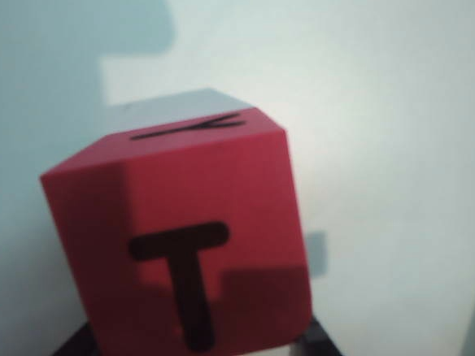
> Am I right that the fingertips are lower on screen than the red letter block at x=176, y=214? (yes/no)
Yes.
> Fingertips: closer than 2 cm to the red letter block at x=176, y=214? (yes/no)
No.
